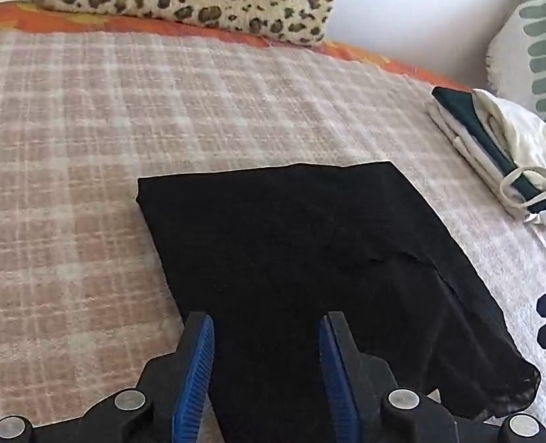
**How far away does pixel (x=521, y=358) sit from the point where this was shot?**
About 26.7 centimetres.

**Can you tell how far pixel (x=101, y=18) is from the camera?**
About 36.9 centimetres.

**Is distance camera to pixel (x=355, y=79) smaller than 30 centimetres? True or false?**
False.

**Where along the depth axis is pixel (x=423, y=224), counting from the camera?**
About 31.8 centimetres.

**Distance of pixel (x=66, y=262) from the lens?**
About 19.0 centimetres.

